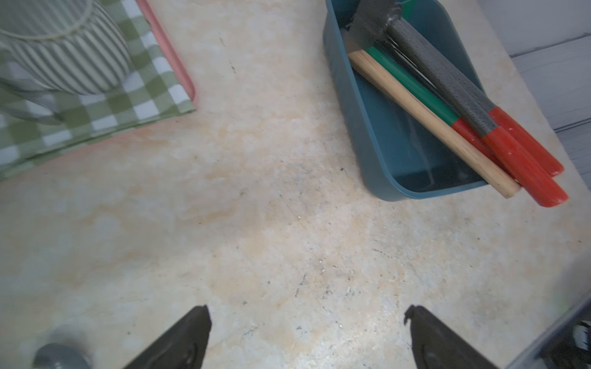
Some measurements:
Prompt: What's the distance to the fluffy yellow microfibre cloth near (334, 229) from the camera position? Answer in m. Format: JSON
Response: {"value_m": null}

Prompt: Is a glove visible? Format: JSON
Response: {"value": false}

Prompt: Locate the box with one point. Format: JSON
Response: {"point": [351, 111]}

